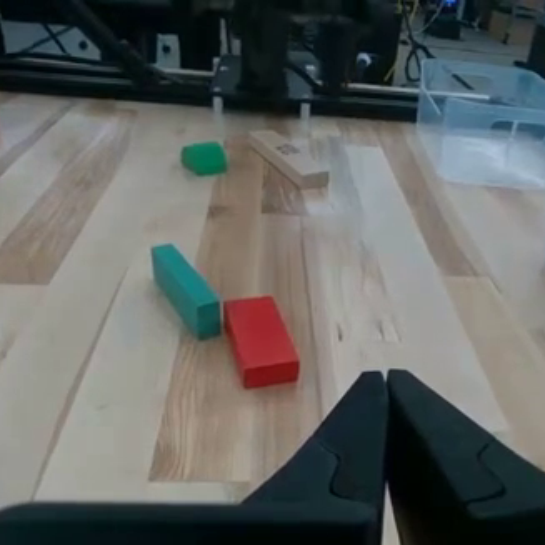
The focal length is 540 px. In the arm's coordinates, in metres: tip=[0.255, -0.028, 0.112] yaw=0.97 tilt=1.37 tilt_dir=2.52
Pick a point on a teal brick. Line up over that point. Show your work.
Teal brick: at (185, 287)
Spot straight below the gripper: below the picture
Error right in the picture ≈ -0.088 m
Error up in the picture ≈ 0.186 m
Picture right, in the arm's axes = (cos(yaw), sin(yaw)) = (cos(0.97), sin(0.97)) = (0.565, 0.825)
Picture up, in the arm's axes = (-sin(yaw), cos(yaw)) = (-0.825, 0.565)
Move = error right × picture right + error up × picture up = -0.088 × (0.565, 0.825) + 0.186 × (-0.825, 0.565) = (-0.203, 0.032) m
New position = tip + move = (0.255, -0.028) + (-0.203, 0.032) = (0.052, 0.004) m
Length of the move = √((-0.203)² + 0.032²) = 0.206 m
Lined up already (within 0.02 m)? 0.206 ≥ 0.02, so no
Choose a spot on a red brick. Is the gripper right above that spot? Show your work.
Red brick: at (260, 339)
Spot straight below the gripper: below the picture
Error right in the picture ≈ -0.040 m
Error up in the picture ≈ 0.156 m
Picture right, in the arm's axes = (cos(yaw), sin(yaw)) = (cos(0.97), sin(0.97)) = (0.565, 0.825)
Picture up, in the arm's axes = (-sin(yaw), cos(yaw)) = (-0.825, 0.565)
Move = error right × picture right + error up × picture up = -0.040 × (0.565, 0.825) + 0.156 × (-0.825, 0.565) = (-0.151, 0.055) m
New position = tip + move = (0.255, -0.028) + (-0.151, 0.055) = (0.104, 0.027) m
Length of the move = √((-0.151)² + 0.055²) = 0.161 m
Lined up (within 0.02 m)? 0.161 ≥ 0.02, so no
